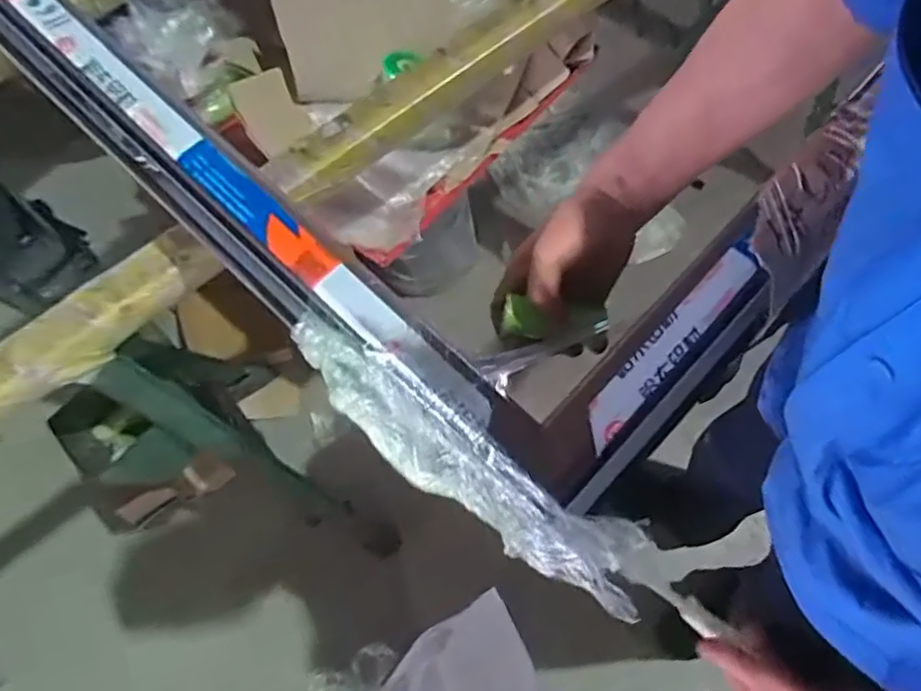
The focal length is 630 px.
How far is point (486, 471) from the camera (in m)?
0.391
